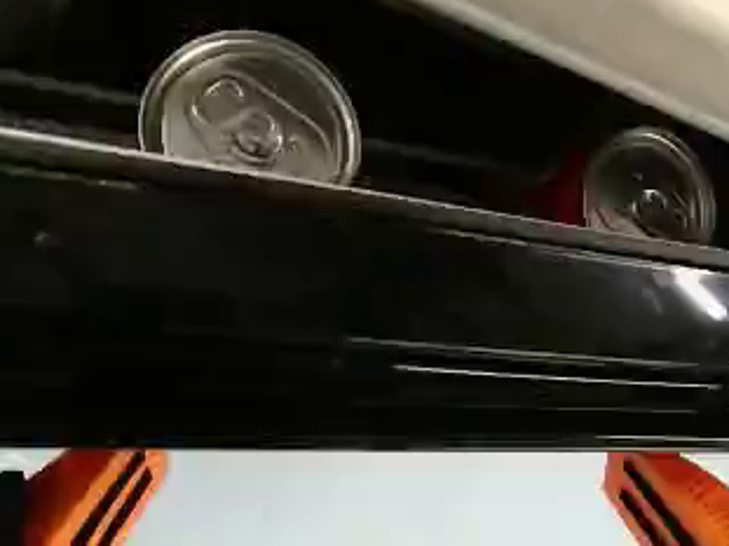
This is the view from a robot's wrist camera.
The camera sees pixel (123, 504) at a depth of 15 centimetres.
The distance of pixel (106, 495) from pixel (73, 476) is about 1 centimetre.
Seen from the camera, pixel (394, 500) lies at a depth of 90 centimetres.
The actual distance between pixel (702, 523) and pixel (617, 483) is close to 5 centimetres.
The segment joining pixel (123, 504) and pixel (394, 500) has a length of 82 centimetres.
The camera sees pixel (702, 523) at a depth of 12 centimetres.
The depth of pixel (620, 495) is 17 centimetres.
